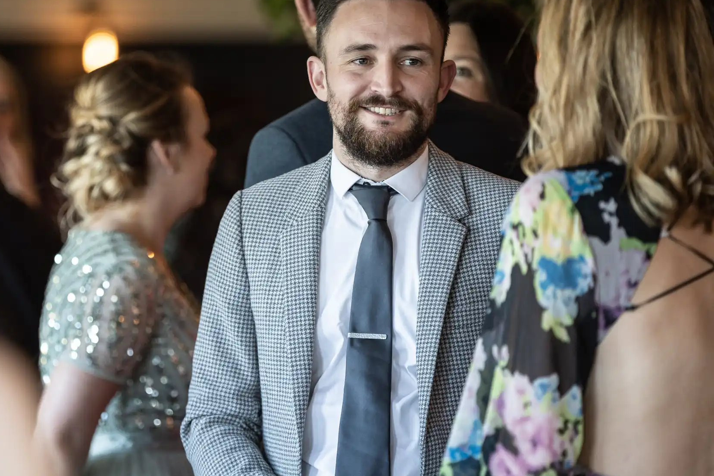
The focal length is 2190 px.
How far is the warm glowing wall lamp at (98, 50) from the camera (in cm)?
678.4
